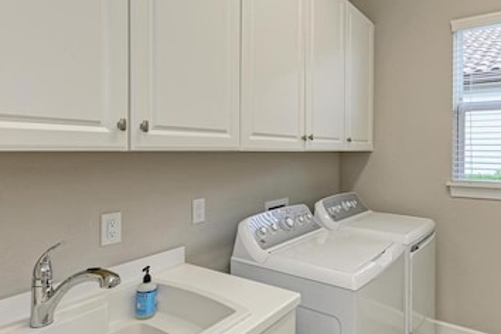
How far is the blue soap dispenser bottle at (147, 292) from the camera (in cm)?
126.2
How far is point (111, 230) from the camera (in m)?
1.309
